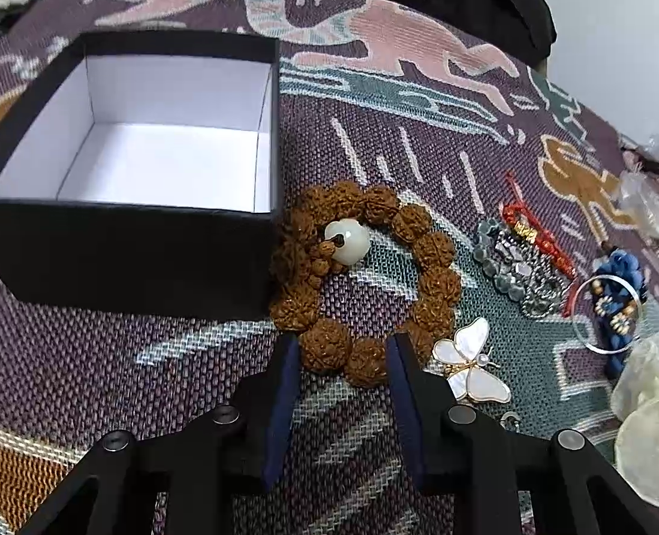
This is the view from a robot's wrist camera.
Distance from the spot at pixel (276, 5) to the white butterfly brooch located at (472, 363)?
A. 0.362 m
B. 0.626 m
A

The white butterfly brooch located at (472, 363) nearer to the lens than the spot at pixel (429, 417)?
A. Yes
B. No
B

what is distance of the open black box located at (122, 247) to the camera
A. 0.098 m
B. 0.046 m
A

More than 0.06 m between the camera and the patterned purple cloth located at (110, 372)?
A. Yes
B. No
A

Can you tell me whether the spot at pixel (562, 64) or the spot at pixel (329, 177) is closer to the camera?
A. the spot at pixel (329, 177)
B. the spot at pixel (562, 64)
A

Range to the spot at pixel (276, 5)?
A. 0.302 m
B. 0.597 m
A

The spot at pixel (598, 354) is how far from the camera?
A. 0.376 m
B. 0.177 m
B

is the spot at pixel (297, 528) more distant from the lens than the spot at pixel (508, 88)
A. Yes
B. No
B

